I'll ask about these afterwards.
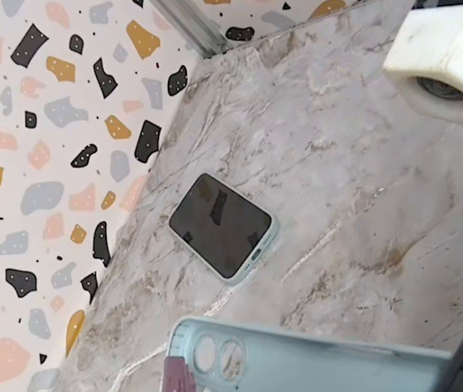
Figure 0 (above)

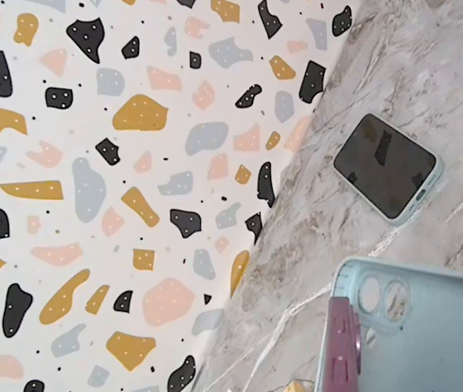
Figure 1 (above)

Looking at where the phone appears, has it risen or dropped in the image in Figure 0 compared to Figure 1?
Dropped.
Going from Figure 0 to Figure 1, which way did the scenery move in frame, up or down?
Up.
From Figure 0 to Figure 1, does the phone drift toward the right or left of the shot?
Right.
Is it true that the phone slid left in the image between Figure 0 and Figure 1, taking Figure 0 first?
No.
